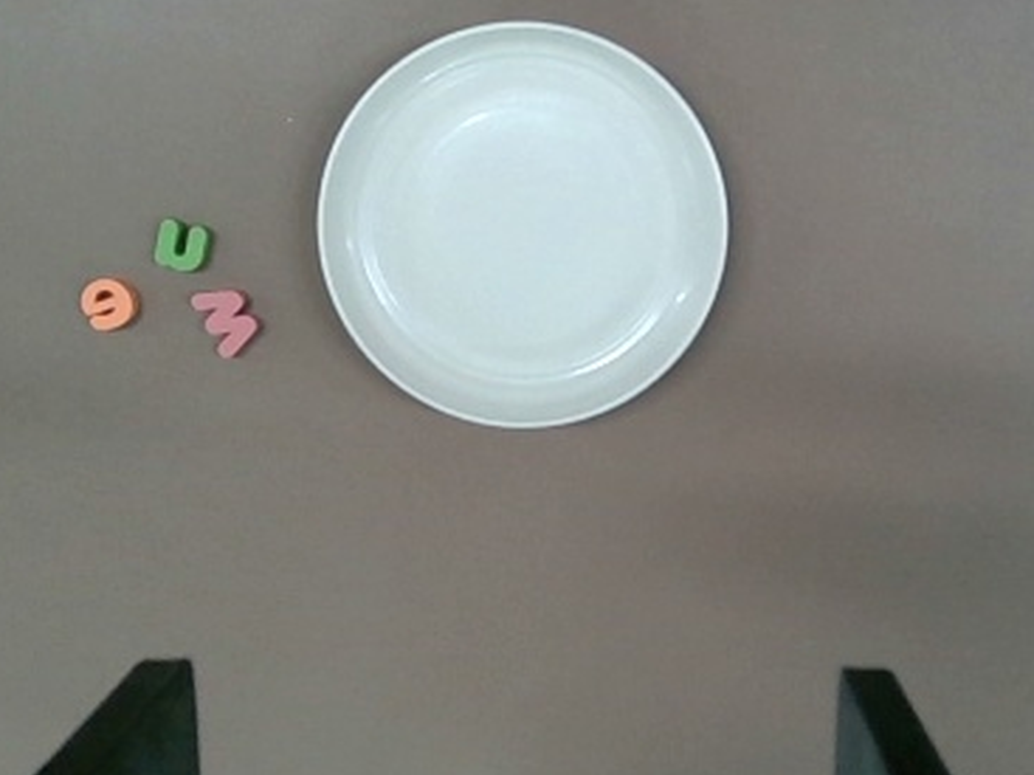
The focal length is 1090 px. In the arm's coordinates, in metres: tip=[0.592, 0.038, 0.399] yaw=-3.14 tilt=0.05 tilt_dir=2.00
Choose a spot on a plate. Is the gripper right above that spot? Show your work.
Plate: pixel (519, 212)
Spot straight below the gripper: (554, 288)
Offset right in the picture ≈ -0.016 m
Offset up in the picture ≈ 0.039 m
Picture right, in the arm's axes = (cos(yaw), sin(yaw)) = (cos(-3.14), sin(-3.14)) = (-1.000, -0.002)
Picture up, in the arm's axes = (-sin(yaw), cos(yaw)) = (0.002, -1.000)
Move = offset right × picture right + offset up × picture up = -0.016 × (-1.000, -0.002) + 0.039 × (0.002, -1.000) = (0.016, -0.039) m
New position = tip + move = (0.592, 0.038) + (0.016, -0.039) = (0.608, -0.001) m
Length of the move = √(0.016² + (-0.039)²) = 0.042 m
Lined up (within 0.02 m)? 0.042 ≥ 0.02, so no
